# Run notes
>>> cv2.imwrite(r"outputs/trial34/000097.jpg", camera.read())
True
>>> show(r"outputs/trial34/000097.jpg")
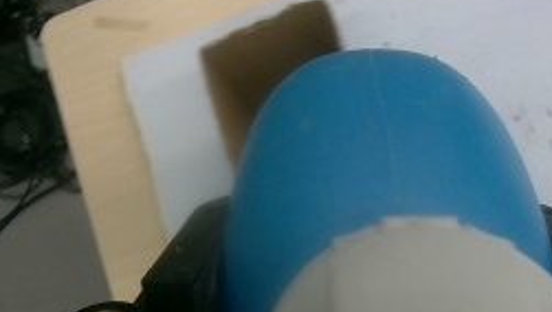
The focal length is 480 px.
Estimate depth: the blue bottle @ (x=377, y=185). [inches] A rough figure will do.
3 inches.

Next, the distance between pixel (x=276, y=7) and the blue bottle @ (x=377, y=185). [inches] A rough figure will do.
19 inches.

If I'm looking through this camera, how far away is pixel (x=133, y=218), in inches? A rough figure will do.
20 inches.

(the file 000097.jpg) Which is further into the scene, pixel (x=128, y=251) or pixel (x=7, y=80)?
Pixel (x=7, y=80).

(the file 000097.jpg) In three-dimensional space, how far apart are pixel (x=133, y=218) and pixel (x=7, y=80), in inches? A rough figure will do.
39 inches.

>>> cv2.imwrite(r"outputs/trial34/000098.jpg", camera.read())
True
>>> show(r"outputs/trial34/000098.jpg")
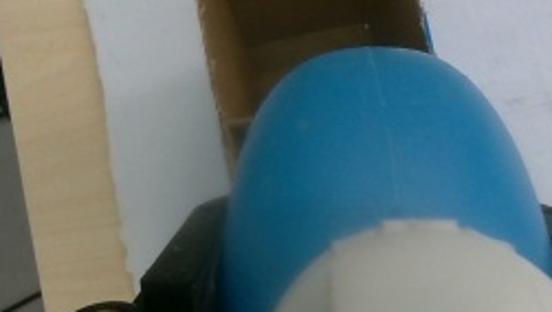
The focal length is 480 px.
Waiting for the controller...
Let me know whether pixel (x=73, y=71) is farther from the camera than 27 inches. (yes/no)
No.

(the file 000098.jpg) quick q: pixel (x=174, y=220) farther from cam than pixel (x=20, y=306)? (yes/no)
No.

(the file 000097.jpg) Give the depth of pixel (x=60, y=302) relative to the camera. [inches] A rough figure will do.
47 inches.

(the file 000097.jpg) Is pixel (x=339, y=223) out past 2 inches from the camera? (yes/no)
Yes.

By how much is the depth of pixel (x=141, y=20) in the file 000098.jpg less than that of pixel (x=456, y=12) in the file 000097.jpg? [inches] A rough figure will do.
3 inches.

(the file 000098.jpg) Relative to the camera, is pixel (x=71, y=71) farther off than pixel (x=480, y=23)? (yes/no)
Yes.

